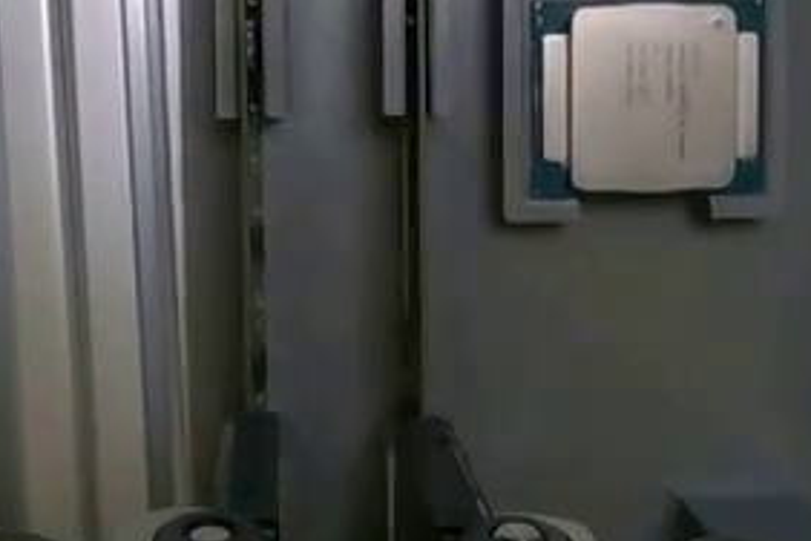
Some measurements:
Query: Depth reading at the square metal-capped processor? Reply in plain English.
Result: Depth: 25.2 cm.
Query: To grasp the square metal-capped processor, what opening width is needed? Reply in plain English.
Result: The square metal-capped processor: about 3.8 cm.
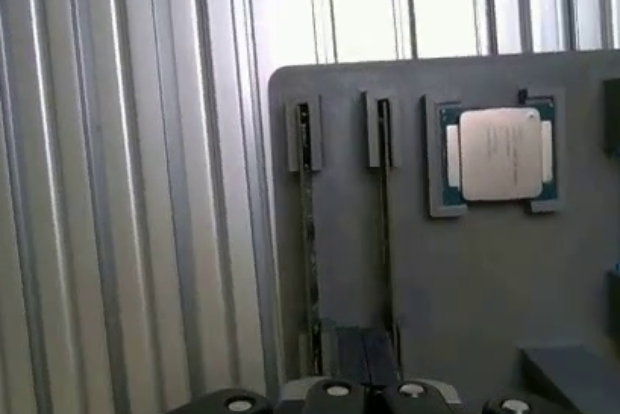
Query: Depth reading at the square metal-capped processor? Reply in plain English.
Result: Depth: 27.4 cm.
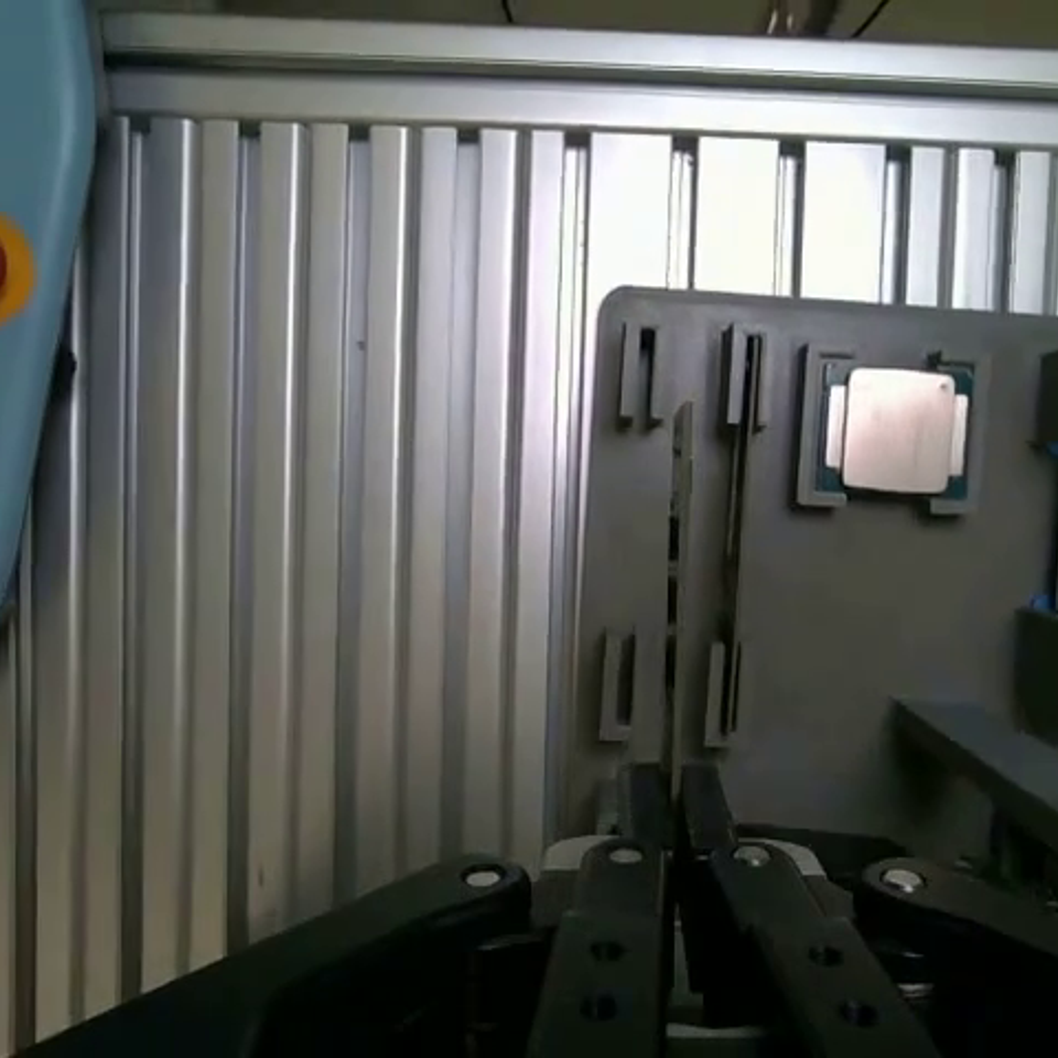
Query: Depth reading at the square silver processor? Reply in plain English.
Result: Depth: 30.1 cm.
